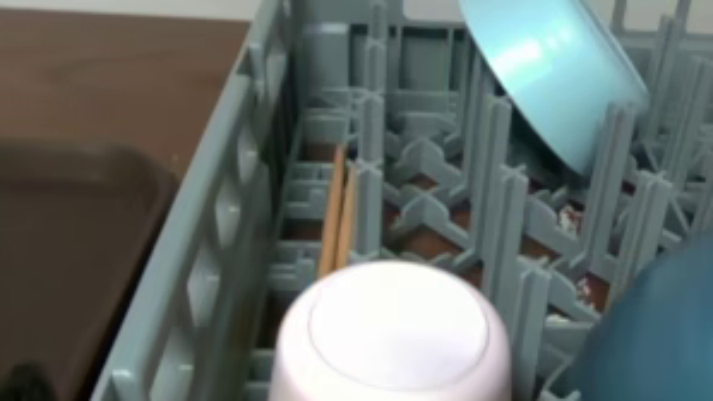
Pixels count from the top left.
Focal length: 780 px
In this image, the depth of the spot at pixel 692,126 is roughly 43.2 centimetres.
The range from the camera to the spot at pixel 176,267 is 22.5 centimetres.
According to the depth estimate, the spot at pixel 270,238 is 34.9 centimetres from the camera.
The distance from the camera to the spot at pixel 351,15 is 46.1 centimetres.
